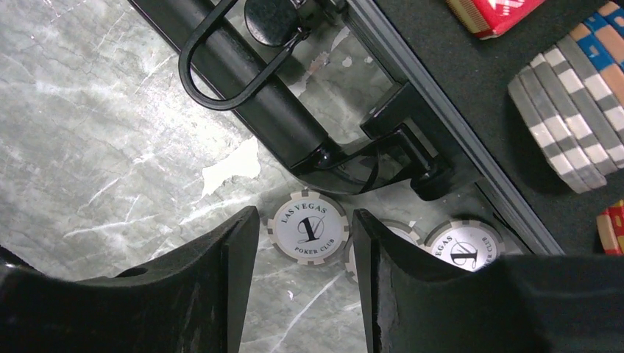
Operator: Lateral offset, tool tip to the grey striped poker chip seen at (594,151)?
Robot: Right by 7.2 cm
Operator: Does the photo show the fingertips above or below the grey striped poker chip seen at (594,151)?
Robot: Below
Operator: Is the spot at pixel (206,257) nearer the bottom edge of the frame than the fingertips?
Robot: Yes
